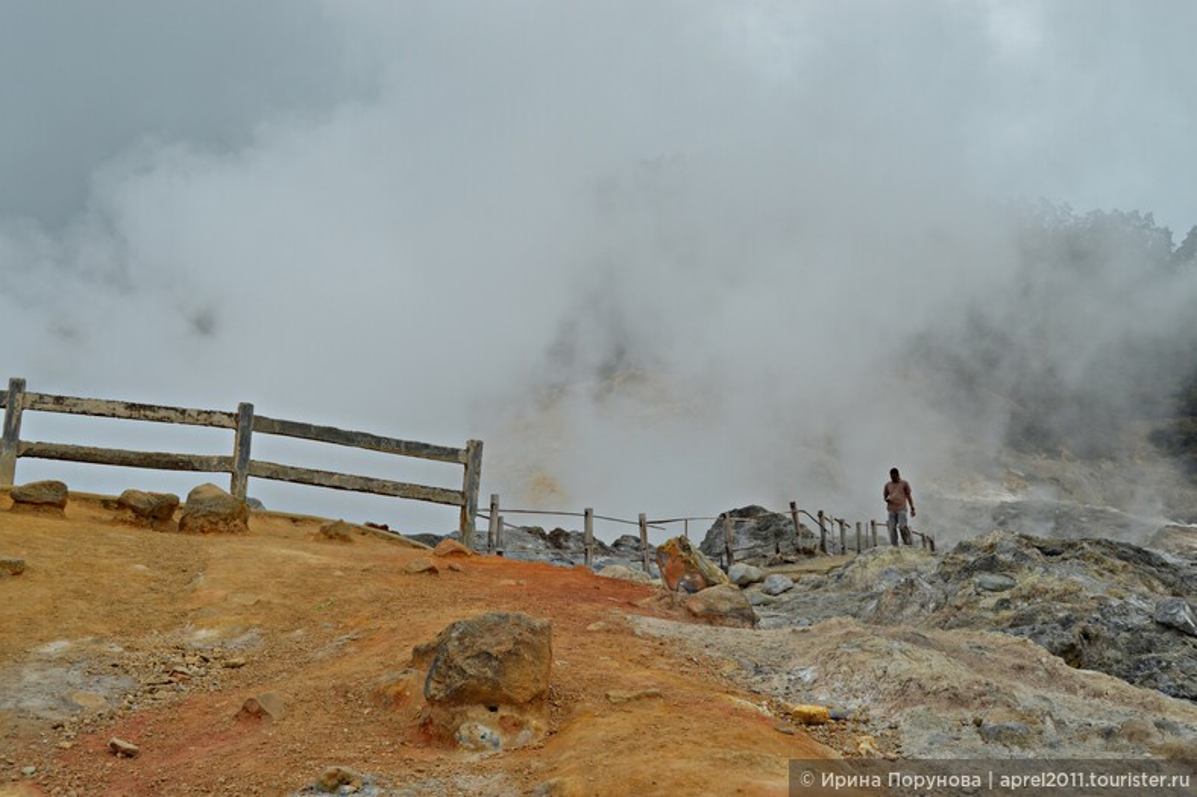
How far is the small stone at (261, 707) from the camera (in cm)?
569.1
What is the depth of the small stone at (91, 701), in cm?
598.8
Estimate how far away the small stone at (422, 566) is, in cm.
989.1
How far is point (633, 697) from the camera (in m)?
5.750
